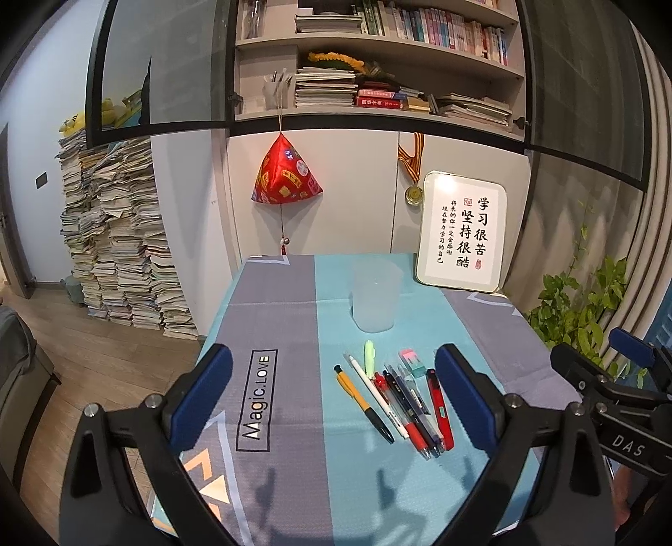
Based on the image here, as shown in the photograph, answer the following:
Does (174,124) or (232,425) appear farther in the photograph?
(174,124)

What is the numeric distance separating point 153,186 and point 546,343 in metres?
1.35

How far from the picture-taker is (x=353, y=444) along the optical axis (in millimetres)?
239

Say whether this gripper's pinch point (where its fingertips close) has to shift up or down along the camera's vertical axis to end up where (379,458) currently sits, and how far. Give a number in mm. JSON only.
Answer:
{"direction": "down", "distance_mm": 163}

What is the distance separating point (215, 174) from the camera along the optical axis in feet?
2.16

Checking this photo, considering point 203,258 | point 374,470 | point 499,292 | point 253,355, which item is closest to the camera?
point 374,470

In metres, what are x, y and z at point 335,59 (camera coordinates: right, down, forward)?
(-0.008, -0.694, 0.616)

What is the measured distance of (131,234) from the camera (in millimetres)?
819

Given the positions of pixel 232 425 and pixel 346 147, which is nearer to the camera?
pixel 232 425

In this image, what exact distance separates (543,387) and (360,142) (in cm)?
73.6

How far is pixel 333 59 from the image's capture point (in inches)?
24.43

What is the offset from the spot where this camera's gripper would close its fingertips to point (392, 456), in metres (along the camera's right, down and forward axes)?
(0.059, 0.163, 0.094)

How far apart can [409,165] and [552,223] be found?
603 millimetres

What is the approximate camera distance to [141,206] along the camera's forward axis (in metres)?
0.75

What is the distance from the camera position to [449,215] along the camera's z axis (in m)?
0.49

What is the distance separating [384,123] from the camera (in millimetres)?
669

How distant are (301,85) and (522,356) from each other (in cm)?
89.1

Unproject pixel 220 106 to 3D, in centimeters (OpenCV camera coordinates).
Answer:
(-34.5, -49.4, 58.1)

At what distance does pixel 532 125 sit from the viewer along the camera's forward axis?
2.007 feet

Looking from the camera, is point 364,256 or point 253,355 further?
point 364,256

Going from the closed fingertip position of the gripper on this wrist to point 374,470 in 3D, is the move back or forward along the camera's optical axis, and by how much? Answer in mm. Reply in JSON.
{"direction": "forward", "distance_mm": 80}

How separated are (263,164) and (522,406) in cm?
70.9

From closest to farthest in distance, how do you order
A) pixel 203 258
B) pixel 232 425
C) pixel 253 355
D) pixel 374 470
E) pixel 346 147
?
1. pixel 374 470
2. pixel 232 425
3. pixel 253 355
4. pixel 346 147
5. pixel 203 258

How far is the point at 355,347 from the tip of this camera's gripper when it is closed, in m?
0.26

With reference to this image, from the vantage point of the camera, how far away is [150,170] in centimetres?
68.0

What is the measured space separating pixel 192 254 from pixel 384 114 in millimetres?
762

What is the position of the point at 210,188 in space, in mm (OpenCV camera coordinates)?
(-378, -255, 668)
